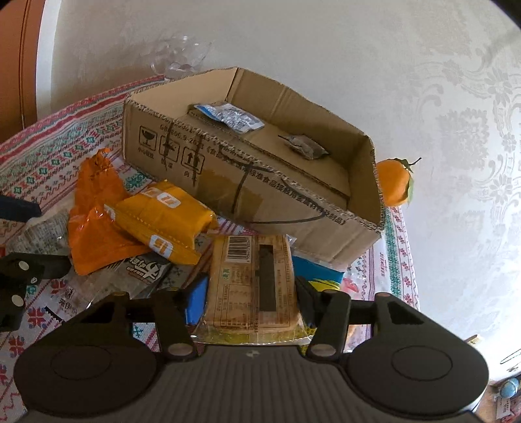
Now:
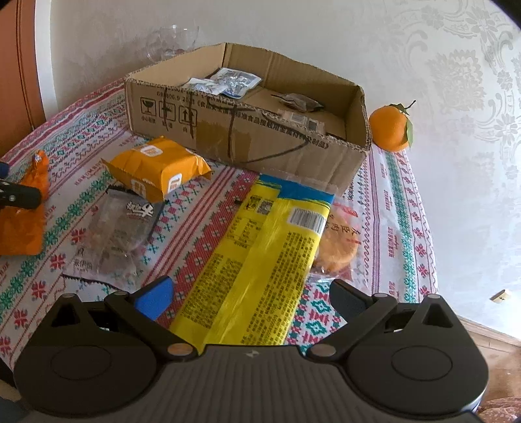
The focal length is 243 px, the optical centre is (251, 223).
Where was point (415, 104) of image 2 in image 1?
[419, 161]
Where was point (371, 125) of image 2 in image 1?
hidden
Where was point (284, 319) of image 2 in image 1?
hidden
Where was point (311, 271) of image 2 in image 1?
hidden
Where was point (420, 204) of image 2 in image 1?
[411, 266]
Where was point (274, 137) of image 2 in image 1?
[289, 204]
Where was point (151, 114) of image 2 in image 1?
[149, 147]
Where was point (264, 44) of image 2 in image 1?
[276, 74]
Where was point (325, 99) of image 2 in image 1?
[330, 144]
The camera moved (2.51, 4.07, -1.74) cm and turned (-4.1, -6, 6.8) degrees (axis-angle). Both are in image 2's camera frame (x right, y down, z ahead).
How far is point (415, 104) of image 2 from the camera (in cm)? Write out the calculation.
Same point in image 1: (419, 161)
Lens distortion: too large to triangulate
Depth ≈ 35.4 cm
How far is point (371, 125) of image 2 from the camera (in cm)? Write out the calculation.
Same point in image 1: hidden, so can't triangulate
Depth ≈ 36.2 cm
